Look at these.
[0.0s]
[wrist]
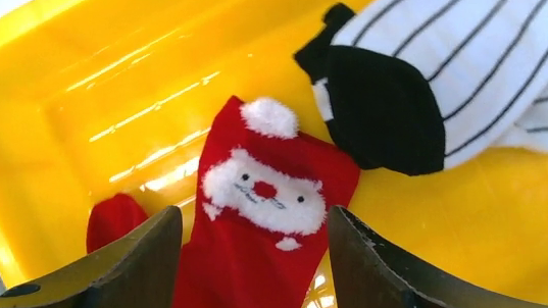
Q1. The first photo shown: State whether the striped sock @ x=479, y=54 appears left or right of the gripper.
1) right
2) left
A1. 1

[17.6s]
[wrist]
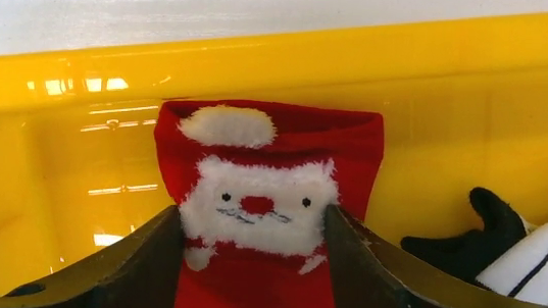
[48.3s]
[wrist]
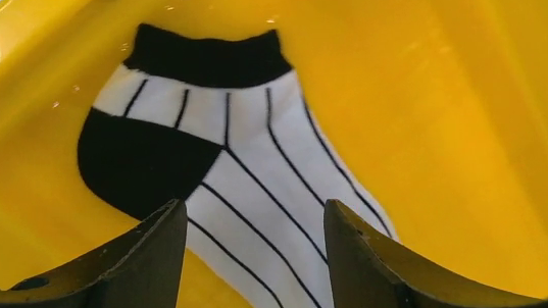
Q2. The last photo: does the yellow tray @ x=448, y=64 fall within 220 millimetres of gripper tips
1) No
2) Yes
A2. 2

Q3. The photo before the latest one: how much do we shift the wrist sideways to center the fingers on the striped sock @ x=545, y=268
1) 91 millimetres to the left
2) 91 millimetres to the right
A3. 2

